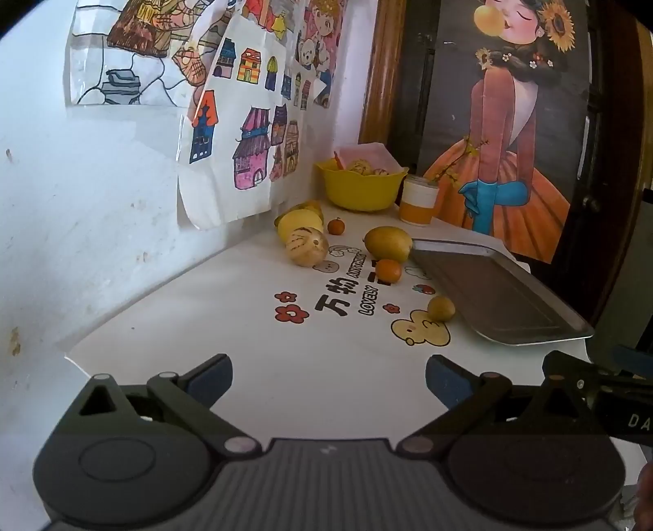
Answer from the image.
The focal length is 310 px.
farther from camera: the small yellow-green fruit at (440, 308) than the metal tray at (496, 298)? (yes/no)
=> no
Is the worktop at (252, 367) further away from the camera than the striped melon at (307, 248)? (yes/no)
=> no
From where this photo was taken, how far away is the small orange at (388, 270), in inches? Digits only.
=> 14.1
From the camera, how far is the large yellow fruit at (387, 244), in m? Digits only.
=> 0.394
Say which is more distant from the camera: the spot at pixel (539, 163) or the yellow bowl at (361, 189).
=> spot at pixel (539, 163)
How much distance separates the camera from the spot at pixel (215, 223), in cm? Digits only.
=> 31.7
